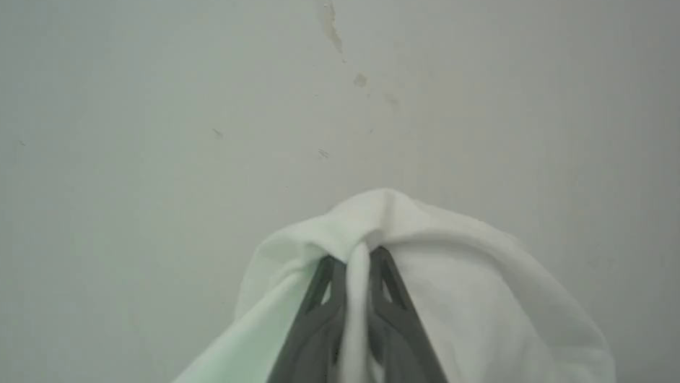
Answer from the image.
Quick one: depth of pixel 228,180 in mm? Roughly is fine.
The camera is 425 mm from pixel 228,180.
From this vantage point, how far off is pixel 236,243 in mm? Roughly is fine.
Around 438 mm.
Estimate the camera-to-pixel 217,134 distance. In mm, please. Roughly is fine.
It's roughly 411 mm from the lens.
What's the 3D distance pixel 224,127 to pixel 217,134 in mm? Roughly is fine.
Estimated: 11 mm.
